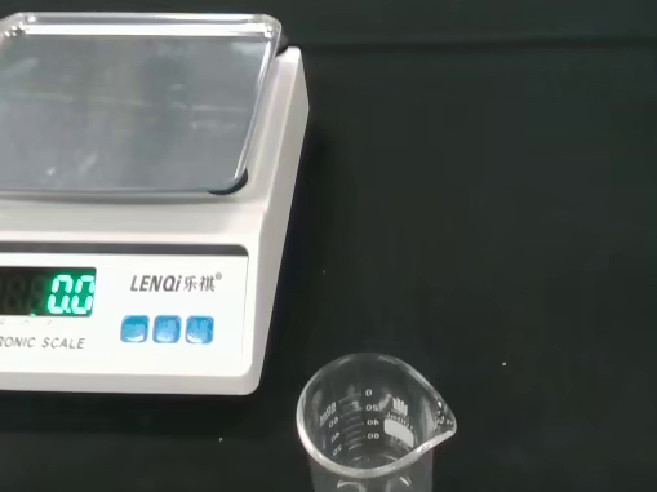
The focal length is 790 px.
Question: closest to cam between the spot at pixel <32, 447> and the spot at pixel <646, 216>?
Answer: The spot at pixel <32, 447>

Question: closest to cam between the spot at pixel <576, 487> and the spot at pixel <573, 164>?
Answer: The spot at pixel <576, 487>

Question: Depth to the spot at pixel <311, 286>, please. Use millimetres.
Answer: Roughly 441mm

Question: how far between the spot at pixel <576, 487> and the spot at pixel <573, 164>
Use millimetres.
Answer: Roughly 221mm

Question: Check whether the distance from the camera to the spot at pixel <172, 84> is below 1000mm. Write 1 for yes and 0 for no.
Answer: 1

